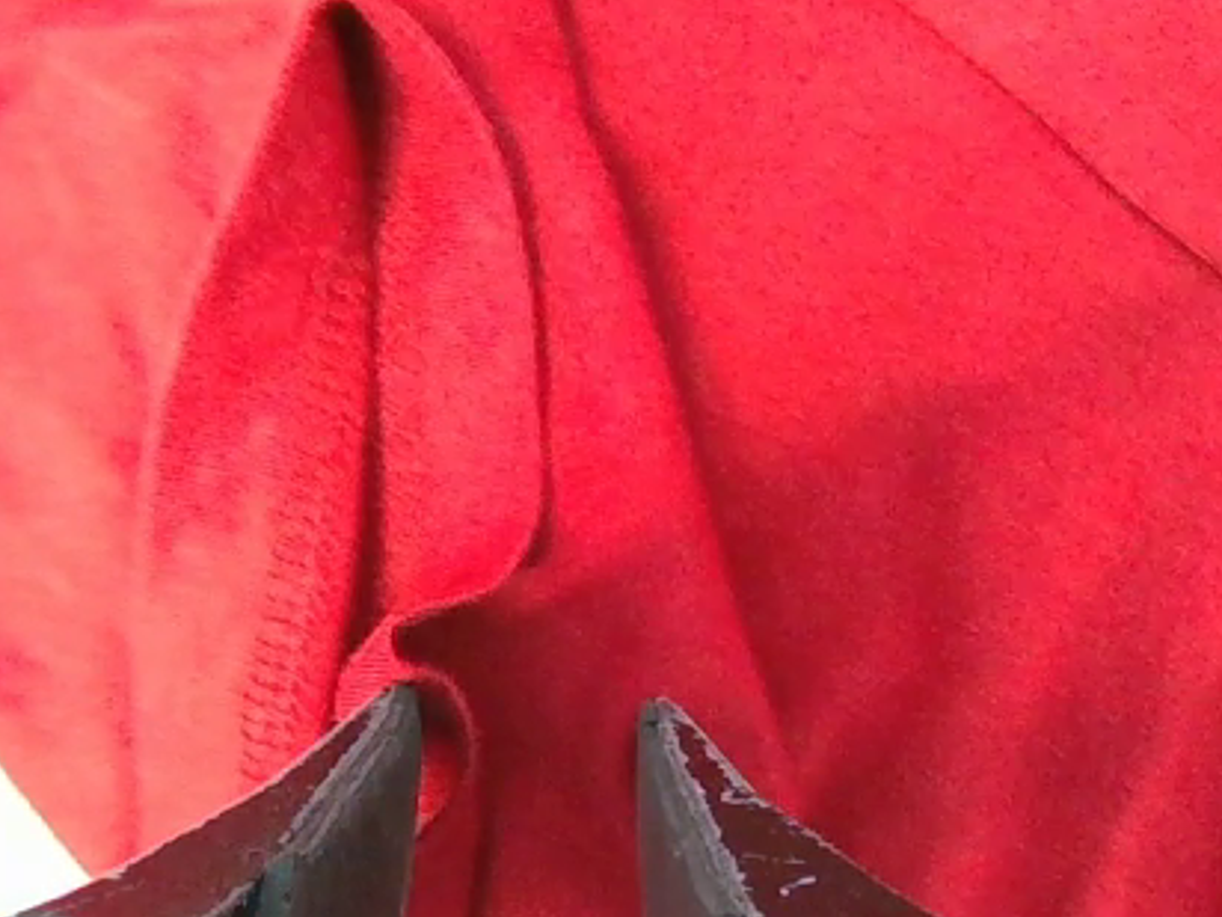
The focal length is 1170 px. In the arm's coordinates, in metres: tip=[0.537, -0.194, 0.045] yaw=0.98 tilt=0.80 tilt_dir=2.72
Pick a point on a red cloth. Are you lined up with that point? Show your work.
Red cloth: pixel (915, 319)
Going straight down, the gripper lands at: (538, 711)
Error right in the image ≈ 0.049 m
Error up in the image ≈ 0.053 m
Image right, in the arm's axes = (cos(yaw), sin(yaw)) = (cos(0.98), sin(0.98)) = (0.557, 0.830)
Image up, in the arm's axes = (-sin(yaw), cos(yaw)) = (-0.830, 0.557)
Move = error right × image right + error up × image up = 0.049 × (0.557, 0.830) + 0.053 × (-0.830, 0.557) = (-0.017, 0.070) m
New position = tip + move = (0.537, -0.194) + (-0.017, 0.070) = (0.520, -0.124) m
Distance to move = √((-0.017)² + 0.070²) = 0.072 m
Lined up (within 0.02 m)? 0.072 ≥ 0.02, so no
